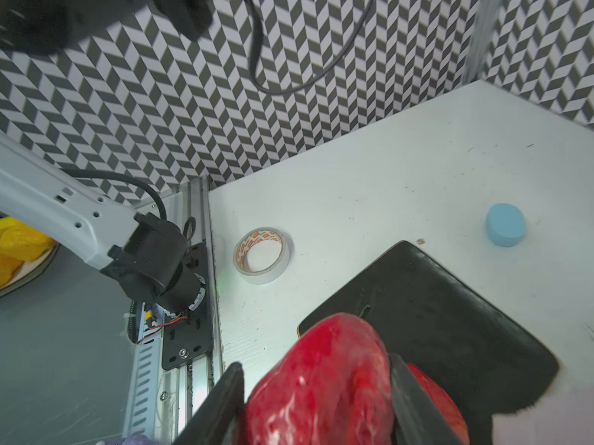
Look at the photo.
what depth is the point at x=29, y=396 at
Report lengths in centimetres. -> 33.8cm from the camera.
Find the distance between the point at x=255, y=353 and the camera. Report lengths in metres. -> Somewhere near 0.325m.
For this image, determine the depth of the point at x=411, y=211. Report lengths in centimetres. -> Its depth is about 41.5cm.
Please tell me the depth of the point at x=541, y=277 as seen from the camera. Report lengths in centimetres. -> Around 31.8cm.
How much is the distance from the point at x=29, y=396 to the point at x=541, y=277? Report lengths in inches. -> It comes to 27.6in.
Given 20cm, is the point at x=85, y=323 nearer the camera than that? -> no
